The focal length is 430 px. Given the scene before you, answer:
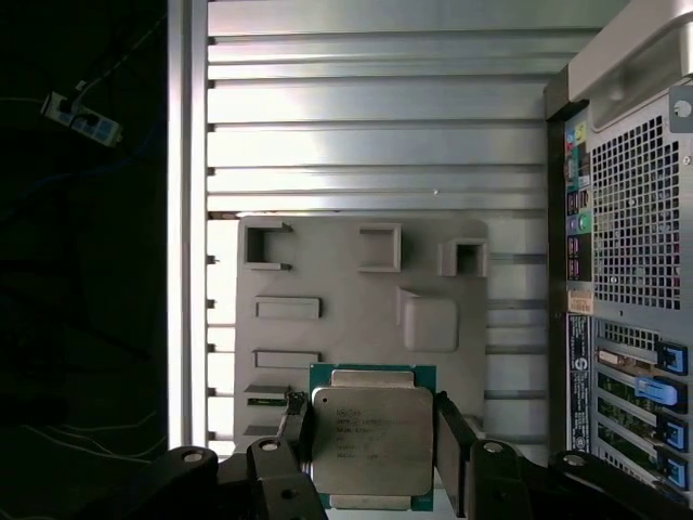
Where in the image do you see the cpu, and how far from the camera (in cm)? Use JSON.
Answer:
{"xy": [375, 445], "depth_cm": 14.7}

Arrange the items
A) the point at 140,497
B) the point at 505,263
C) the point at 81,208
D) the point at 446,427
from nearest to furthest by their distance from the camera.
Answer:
the point at 140,497, the point at 446,427, the point at 505,263, the point at 81,208

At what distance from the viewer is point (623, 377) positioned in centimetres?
30.5

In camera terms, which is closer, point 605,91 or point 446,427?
point 446,427

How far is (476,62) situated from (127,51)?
121.3 centimetres

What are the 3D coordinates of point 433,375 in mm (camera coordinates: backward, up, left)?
(-157, -39, -33)

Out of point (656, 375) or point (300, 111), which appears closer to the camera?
point (656, 375)

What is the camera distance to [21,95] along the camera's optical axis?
1.238m

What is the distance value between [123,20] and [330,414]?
4.810ft

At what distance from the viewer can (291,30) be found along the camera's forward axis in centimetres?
38.4

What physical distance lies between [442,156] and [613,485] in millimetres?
320

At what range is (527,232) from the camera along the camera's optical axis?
1.223ft

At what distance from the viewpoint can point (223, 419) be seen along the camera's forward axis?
0.387m

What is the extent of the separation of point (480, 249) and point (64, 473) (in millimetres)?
1445

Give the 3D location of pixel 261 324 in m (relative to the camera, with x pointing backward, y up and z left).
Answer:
(-0.375, -0.049, 0.072)

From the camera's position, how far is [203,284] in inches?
15.21

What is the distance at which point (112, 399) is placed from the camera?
1238mm

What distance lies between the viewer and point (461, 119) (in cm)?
37.5
